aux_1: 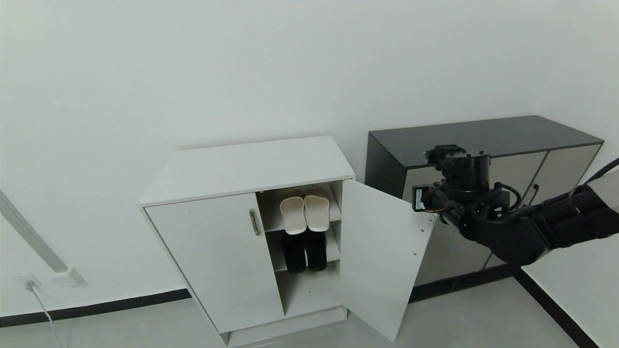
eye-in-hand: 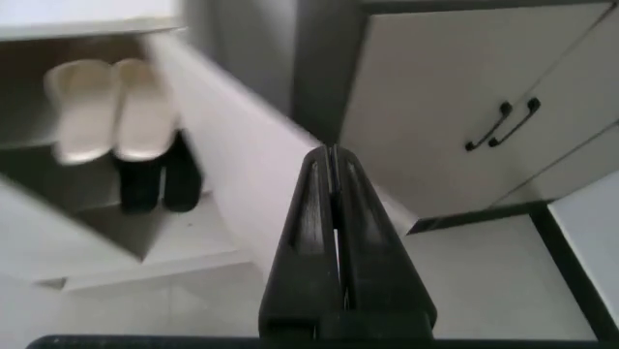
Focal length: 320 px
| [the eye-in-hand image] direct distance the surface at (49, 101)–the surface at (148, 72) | 15.7 cm. |
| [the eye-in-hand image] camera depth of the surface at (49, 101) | 48.6 cm. |
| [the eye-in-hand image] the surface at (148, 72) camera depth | 49.5 cm. |
